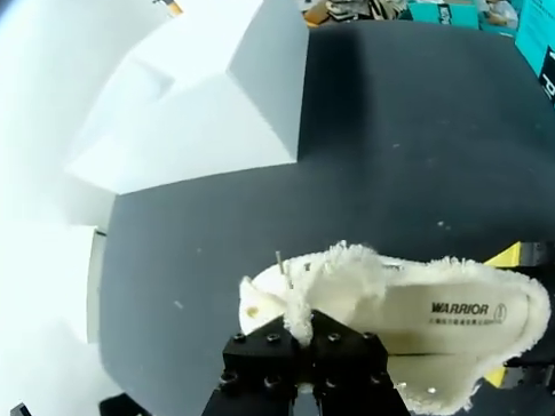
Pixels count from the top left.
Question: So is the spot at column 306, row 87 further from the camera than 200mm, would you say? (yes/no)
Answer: yes

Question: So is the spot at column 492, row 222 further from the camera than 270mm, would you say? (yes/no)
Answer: no

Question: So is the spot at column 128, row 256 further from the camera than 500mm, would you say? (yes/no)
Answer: no

